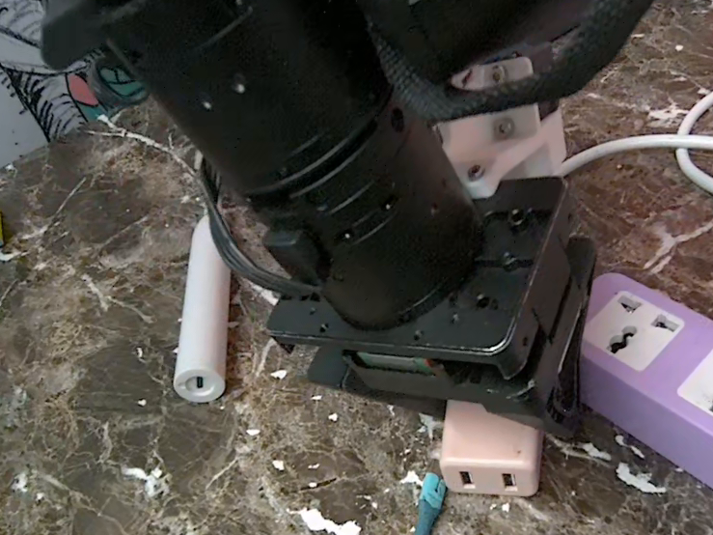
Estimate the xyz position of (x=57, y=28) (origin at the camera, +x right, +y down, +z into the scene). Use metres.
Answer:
(-0.065, -0.048, 0.165)

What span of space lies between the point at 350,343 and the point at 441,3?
107 mm

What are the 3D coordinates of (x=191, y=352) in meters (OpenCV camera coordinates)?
(-0.083, 0.043, 0.347)

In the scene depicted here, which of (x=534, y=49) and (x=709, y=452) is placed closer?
(x=534, y=49)

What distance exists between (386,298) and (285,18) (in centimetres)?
7.7

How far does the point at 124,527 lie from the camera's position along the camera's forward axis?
1.005 feet

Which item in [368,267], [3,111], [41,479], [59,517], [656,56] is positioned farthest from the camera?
[3,111]

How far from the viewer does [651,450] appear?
0.845 ft

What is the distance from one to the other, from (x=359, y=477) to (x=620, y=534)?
0.12 m

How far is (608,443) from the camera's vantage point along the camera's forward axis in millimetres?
266

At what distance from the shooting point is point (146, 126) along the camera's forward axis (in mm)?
597

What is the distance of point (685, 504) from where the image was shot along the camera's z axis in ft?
0.78

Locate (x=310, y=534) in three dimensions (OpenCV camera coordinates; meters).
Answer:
(-0.019, 0.109, 0.276)

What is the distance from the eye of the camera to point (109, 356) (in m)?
0.40

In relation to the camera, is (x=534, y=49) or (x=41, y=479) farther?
(x=41, y=479)

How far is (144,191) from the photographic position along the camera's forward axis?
52.1 centimetres

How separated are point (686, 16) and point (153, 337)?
0.45 metres

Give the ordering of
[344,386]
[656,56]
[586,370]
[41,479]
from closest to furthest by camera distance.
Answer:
1. [344,386]
2. [586,370]
3. [41,479]
4. [656,56]

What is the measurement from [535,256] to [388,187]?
0.165 ft

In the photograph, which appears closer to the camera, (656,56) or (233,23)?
(233,23)

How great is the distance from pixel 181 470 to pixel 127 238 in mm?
206

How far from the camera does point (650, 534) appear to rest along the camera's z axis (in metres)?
0.23

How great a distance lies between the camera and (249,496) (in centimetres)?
30.0
